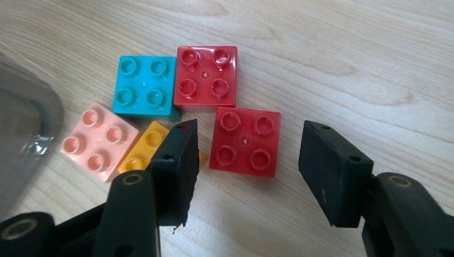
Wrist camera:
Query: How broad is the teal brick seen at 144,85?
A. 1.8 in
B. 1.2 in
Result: B
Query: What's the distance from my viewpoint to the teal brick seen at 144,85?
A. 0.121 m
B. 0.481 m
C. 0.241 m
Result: A
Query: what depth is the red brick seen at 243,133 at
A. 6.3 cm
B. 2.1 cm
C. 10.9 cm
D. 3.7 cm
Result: C
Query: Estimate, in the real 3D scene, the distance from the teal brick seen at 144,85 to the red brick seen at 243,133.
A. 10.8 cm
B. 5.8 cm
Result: B
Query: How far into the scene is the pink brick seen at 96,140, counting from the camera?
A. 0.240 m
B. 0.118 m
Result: B
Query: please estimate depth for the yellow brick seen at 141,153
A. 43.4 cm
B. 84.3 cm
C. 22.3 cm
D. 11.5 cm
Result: D
